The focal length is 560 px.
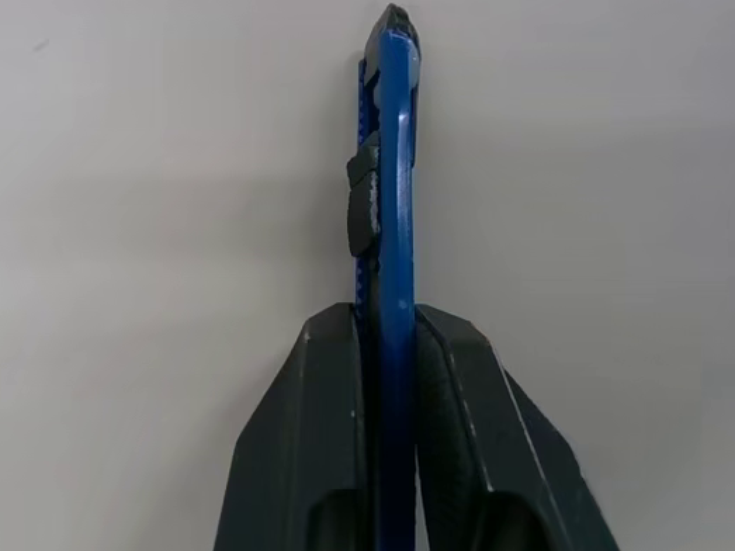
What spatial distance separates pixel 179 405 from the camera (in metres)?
0.106

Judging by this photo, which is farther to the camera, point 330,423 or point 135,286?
point 135,286

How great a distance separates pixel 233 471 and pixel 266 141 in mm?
71

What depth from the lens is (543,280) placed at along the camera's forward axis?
0.113 metres

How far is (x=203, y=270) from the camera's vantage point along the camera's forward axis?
0.109 metres

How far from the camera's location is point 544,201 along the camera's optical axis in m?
0.115

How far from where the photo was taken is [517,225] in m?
0.113

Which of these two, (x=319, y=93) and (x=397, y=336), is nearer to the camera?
(x=397, y=336)

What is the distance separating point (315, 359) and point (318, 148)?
5.4cm

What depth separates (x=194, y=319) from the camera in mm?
107

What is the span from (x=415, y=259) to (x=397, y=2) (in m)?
0.053

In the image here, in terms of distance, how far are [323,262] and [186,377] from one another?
0.035m

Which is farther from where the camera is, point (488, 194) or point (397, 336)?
point (488, 194)

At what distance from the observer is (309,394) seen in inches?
2.61

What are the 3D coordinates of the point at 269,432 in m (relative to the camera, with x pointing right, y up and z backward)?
(-0.012, -0.019, -0.065)

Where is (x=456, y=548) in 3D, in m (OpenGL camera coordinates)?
(0.010, -0.032, -0.063)

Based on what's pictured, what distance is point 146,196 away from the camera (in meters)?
0.109

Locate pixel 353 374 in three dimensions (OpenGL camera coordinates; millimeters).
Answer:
(-2, -12, -69)

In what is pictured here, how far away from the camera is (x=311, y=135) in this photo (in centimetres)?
11.2
